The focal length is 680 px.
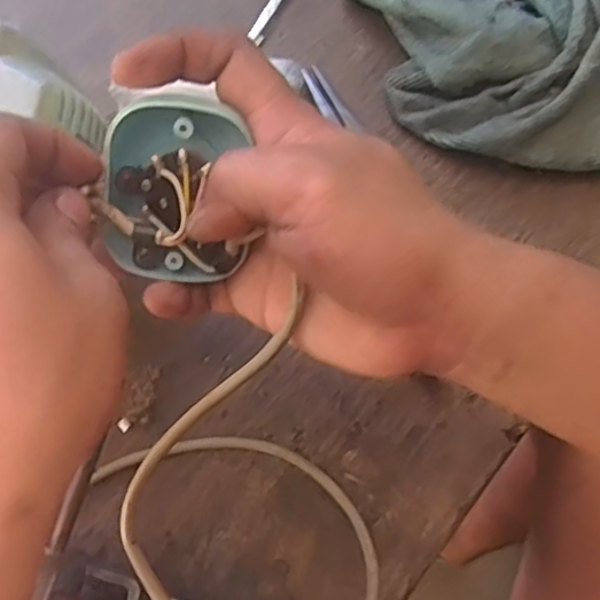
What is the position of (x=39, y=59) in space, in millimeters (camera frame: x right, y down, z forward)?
(-113, -104, 291)

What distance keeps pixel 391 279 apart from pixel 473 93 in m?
0.224

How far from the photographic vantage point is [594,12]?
1.324 ft

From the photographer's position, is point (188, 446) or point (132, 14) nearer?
point (188, 446)

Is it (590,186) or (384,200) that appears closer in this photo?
(384,200)

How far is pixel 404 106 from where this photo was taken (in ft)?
1.368

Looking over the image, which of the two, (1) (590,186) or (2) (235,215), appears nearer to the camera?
(2) (235,215)

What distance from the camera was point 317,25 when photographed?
44.1 cm

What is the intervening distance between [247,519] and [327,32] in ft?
0.983

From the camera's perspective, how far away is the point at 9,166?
0.206m

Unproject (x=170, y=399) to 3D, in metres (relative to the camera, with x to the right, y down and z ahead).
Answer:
(-0.071, 0.055, 0.361)

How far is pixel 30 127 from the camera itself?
0.224 metres

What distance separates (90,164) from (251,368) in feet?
0.332

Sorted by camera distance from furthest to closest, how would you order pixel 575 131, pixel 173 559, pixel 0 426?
pixel 575 131
pixel 173 559
pixel 0 426

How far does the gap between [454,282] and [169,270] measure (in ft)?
0.376

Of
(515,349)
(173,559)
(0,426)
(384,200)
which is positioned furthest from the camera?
(173,559)

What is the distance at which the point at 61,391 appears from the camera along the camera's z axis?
0.178 metres

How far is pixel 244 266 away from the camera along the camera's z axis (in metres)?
0.281

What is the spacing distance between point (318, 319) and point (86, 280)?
3.78 inches

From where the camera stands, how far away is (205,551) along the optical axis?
1.110 feet

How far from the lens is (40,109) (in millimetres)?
274

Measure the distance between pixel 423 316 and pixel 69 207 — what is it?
0.134 meters

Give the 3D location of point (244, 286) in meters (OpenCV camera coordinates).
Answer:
(-0.024, -0.005, 0.283)
